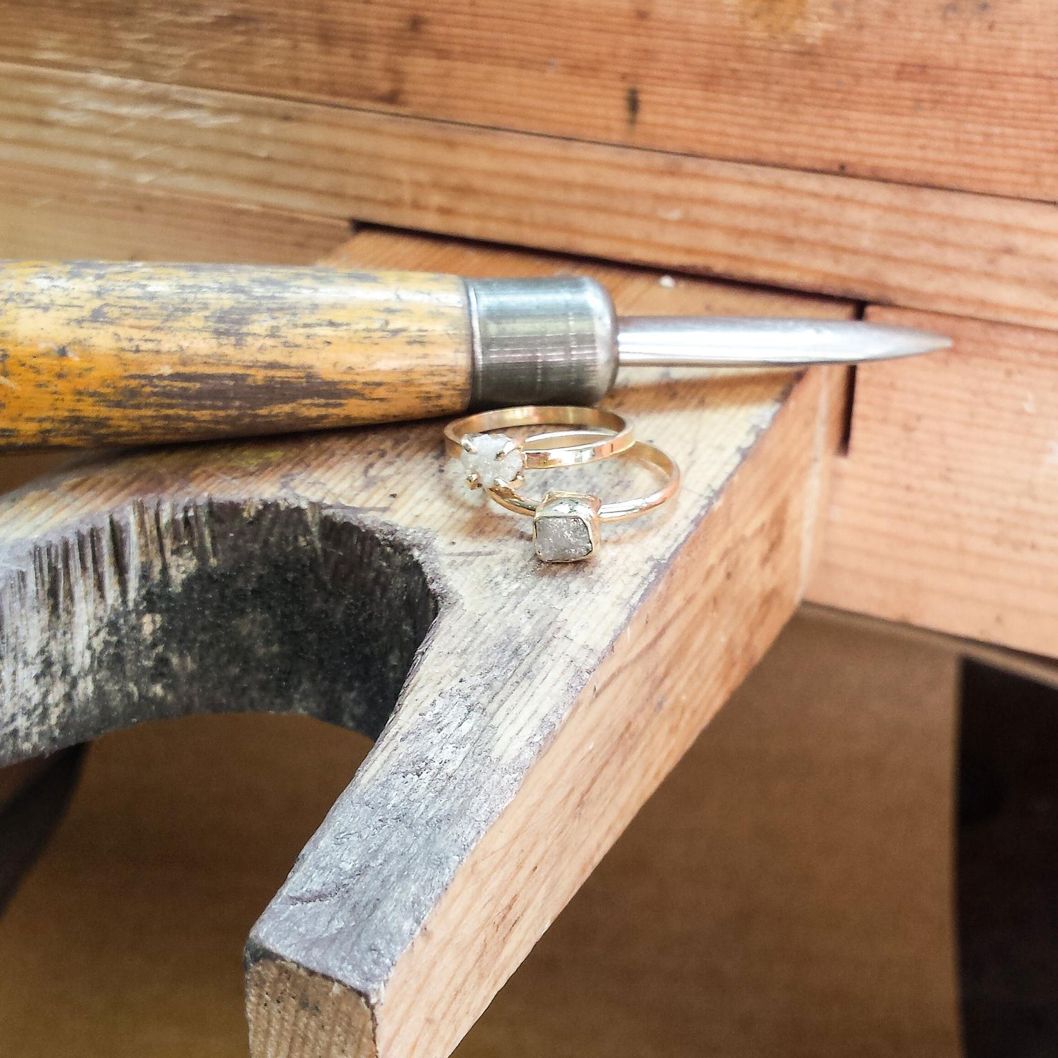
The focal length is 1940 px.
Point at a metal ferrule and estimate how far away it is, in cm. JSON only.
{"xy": [541, 341], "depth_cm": 22.8}
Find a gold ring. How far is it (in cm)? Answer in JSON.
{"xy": [585, 511], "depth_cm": 20.7}
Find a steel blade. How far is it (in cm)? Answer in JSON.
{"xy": [763, 341], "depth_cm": 23.9}
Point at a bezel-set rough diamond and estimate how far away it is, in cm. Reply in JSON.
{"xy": [566, 527], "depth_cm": 20.6}
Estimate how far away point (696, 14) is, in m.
0.25
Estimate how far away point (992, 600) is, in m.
0.26
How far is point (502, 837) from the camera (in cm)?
18.0
